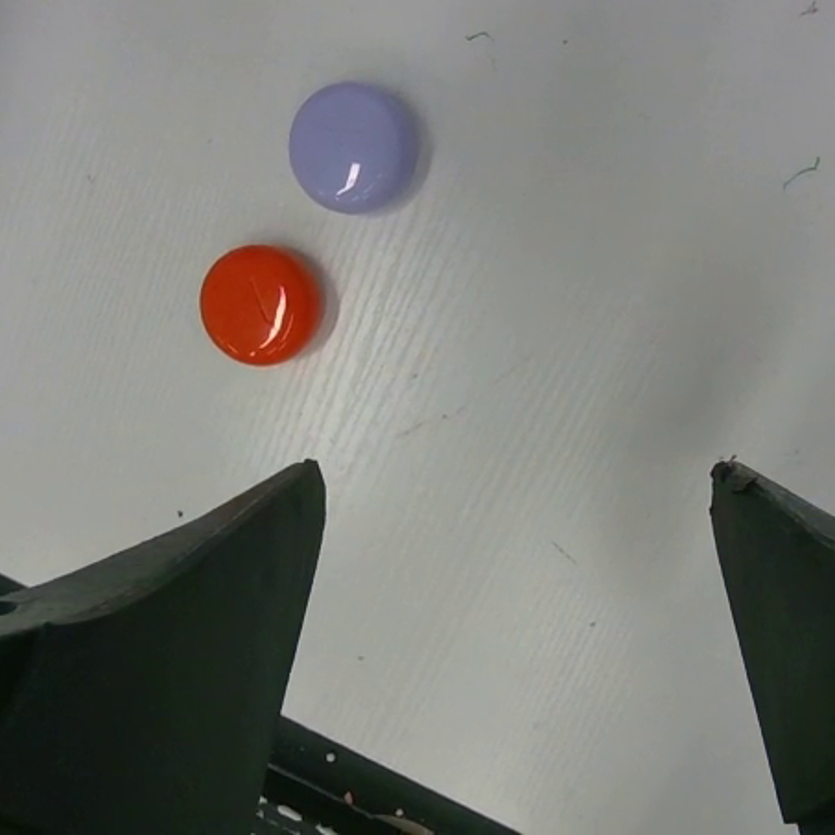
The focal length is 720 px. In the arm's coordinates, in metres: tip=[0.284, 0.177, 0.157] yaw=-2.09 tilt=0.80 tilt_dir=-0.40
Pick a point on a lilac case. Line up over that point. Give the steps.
Lilac case: at (356, 144)
Going straight down, the gripper lands at: (564, 400)
Error right in the image ≈ -0.080 m
Error up in the image ≈ 0.101 m
Image right, in the arm's axes = (cos(yaw), sin(yaw)) = (cos(-2.09), sin(-2.09)) = (-0.496, -0.868)
Image up, in the arm's axes = (-sin(yaw), cos(yaw)) = (0.868, -0.496)
Move = error right * image right + error up * image up = -0.080 * (-0.496, -0.868) + 0.101 * (0.868, -0.496) = (0.127, 0.019) m
New position = tip + move = (0.284, 0.177) + (0.127, 0.019) = (0.411, 0.196) m
Length of the move = sqrt(0.127^2 + 0.019^2) = 0.128 m
Already lined up (within 0.02 m)? 0.128 >= 0.02, so no
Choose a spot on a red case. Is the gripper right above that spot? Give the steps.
Red case: at (258, 305)
Going straight down, the gripper lands at: (564, 400)
Error right in the image ≈ -0.120 m
Error up in the image ≈ 0.039 m
Image right, in the arm's axes = (cos(yaw), sin(yaw)) = (cos(-2.09), sin(-2.09)) = (-0.496, -0.868)
Image up, in the arm's axes = (-sin(yaw), cos(yaw)) = (0.868, -0.496)
Move = error right * image right + error up * image up = -0.120 * (-0.496, -0.868) + 0.039 * (0.868, -0.496) = (0.093, 0.085) m
New position = tip + move = (0.284, 0.177) + (0.093, 0.085) = (0.377, 0.262) m
Length of the move = sqrt(0.093^2 + 0.085^2) = 0.126 m
Lined up (within 0.02 m)? 0.126 >= 0.02, so no
